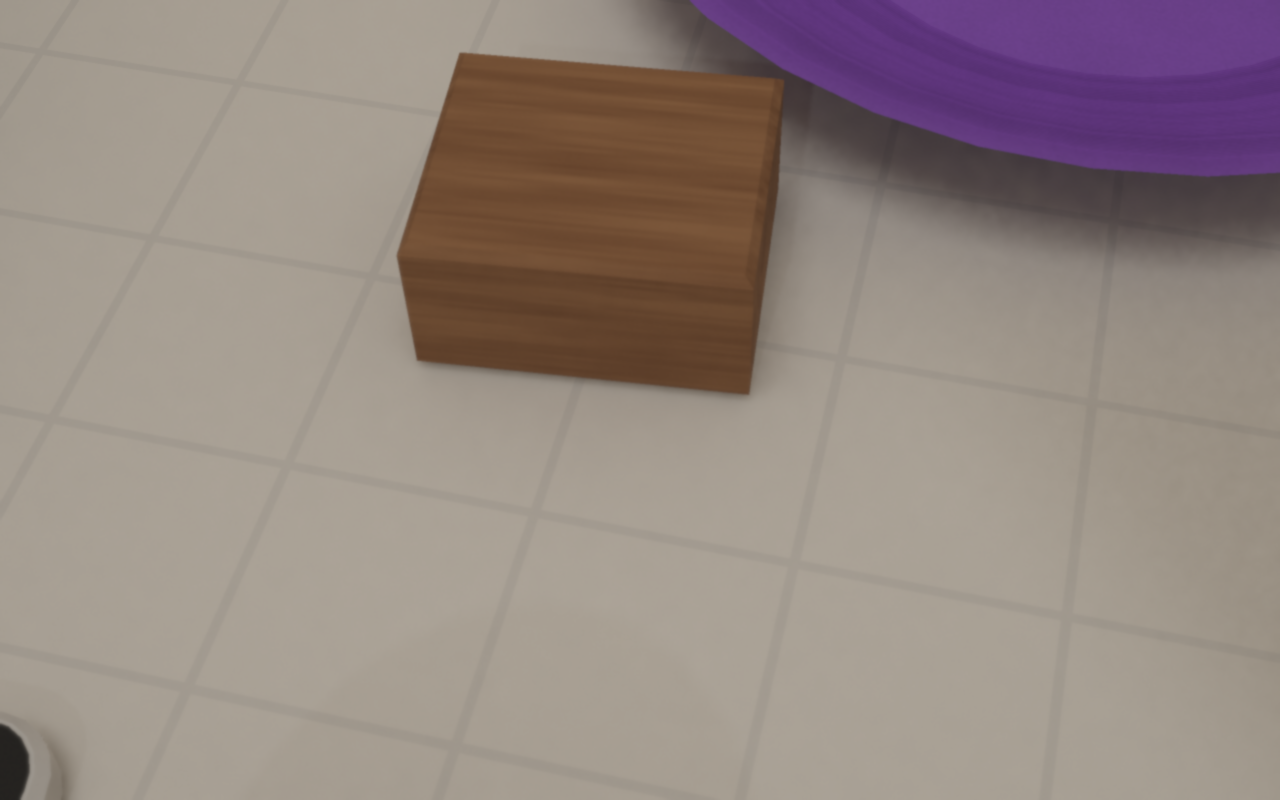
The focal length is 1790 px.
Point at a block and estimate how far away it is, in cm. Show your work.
Position in the image: (595, 222)
Edges: (413, 200), (771, 237)
Span in the image = √((771 − 413)² + (237 − 200)²) = 360 px
True span ≈ 5.0 cm
Depth = focal length × true span / span in the image = 1790 × 5.0 / 360 = 24.9 cm
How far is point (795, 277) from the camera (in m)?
0.270
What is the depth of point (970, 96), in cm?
27.1
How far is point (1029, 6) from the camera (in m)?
0.300
